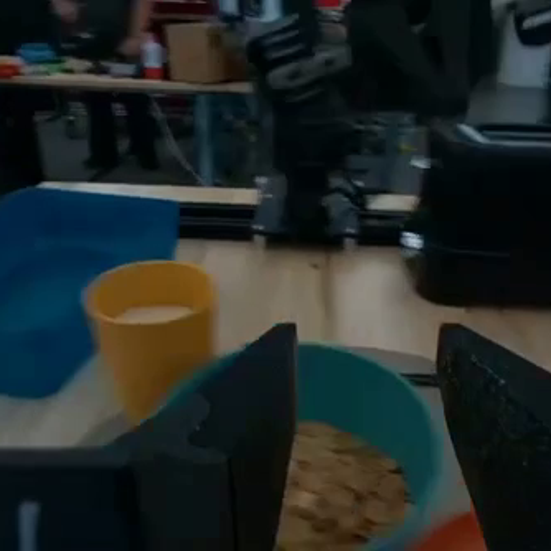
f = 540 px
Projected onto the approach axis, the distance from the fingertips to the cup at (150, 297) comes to 23.4 cm.
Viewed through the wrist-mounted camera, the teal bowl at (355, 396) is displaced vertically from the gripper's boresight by 13.8 cm down.
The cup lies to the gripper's left.
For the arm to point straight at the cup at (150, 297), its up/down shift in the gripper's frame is 9.3 cm down.
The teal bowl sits 33.1 cm from the camera.
